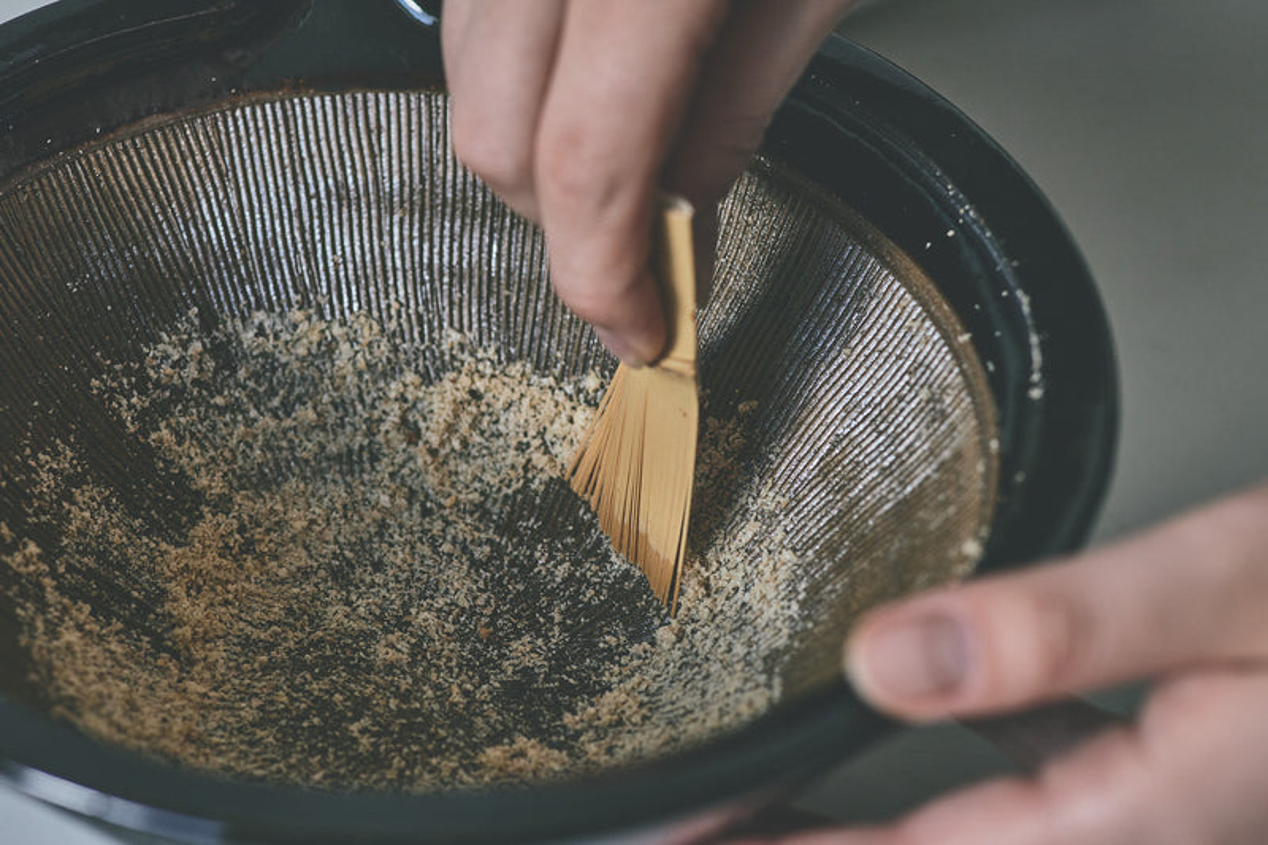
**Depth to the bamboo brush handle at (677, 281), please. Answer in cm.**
36.4 centimeters.

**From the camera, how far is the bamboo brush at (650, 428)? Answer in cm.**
40.4 centimeters.

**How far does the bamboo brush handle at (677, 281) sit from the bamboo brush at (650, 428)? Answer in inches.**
2.0 inches.

